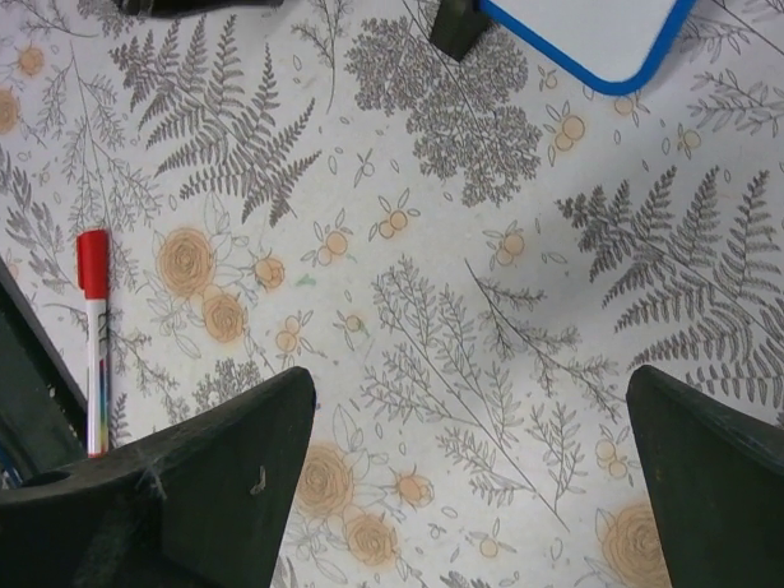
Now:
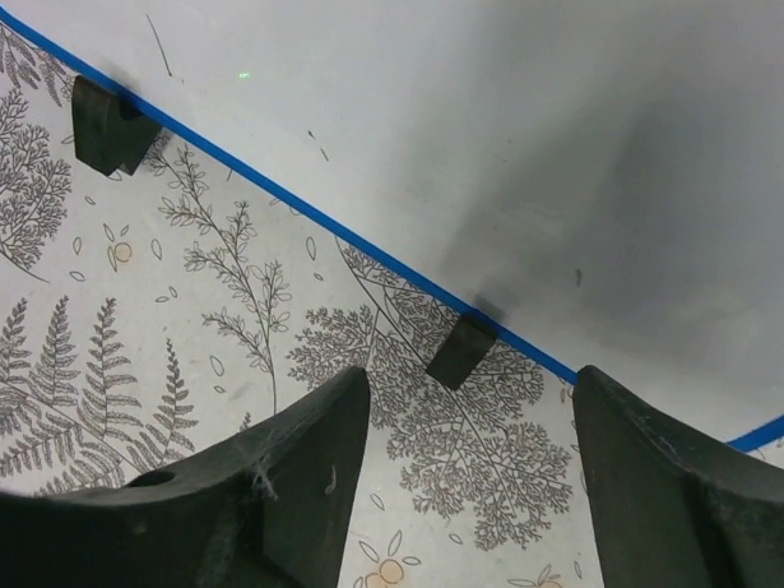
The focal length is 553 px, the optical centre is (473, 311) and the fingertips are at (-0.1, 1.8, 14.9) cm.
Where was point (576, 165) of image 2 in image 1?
out of view
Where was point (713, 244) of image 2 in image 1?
out of view
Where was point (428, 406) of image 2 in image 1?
[440, 93]
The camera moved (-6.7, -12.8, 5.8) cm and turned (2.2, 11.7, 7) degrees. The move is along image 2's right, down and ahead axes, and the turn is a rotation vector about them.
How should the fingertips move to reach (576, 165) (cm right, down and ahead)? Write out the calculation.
Match in image 1: out of view, so can't triangulate
Depth ≈ 14.0 cm
Right of the camera = (x - centre x) × depth / focal length = (576 - 473) × 14.0 / 553 = 2.6 cm
Down from the camera = (y - centre y) × depth / focal length = (165 - 311) × 14.0 / 553 = -3.7 cm
Offset = (right, down, depth) - fingertips = (2.6, -3.7, 14.0) - (-0.1, 1.8, 14.9) = (2.7, -5.5, -0.9) cm
If I closed now, would that point be between the fingertips? no
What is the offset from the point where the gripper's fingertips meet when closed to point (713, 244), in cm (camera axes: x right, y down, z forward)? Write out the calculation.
Match in image 1: out of view, so can't triangulate
Depth ≈ 13.9 cm
Right of the camera = (x - centre x) × depth / focal length = (713 - 473) × 13.9 / 553 = 6.0 cm
Down from the camera = (y - centre y) × depth / focal length = (244 - 311) × 13.9 / 553 = -1.7 cm
Offset = (right, down, depth) - fingertips = (6.0, -1.7, 13.9) - (-0.1, 1.8, 14.9) = (6.1, -3.5, -1.0) cm
If I closed now, would that point be between the fingertips? no
